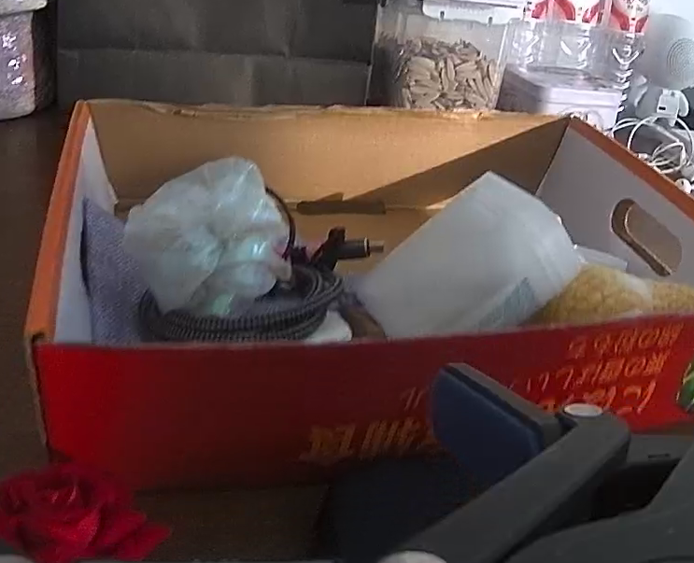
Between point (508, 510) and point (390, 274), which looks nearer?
point (508, 510)

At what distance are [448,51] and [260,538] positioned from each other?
1.442ft

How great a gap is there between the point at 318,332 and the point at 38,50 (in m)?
0.397

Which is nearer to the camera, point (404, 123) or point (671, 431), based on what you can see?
point (671, 431)

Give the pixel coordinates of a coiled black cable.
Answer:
[234,312]

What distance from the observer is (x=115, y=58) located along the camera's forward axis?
508 millimetres

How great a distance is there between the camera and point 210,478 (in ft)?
0.773

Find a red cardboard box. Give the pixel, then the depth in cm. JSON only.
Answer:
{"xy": [402, 387], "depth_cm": 23.0}

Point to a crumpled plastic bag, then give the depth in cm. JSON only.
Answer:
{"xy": [205, 233], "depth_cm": 25.9}

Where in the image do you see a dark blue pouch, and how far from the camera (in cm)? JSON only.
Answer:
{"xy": [389, 504], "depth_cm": 21.5}

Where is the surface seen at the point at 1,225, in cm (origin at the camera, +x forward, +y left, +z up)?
(37.5, 20.2, 3.0)

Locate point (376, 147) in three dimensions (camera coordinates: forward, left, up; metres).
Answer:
(0.432, -0.020, 0.083)

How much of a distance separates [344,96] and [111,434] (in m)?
0.405

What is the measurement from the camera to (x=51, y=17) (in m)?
0.512

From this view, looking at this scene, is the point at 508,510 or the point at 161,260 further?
the point at 161,260

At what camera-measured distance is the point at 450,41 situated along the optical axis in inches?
21.57

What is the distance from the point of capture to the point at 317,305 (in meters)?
0.277

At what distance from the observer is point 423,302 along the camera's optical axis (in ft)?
0.936

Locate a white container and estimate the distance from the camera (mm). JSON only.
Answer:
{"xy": [473, 256], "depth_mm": 285}

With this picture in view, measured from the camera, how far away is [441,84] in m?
0.564

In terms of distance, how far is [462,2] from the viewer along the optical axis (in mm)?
514

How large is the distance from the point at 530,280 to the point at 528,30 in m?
0.435
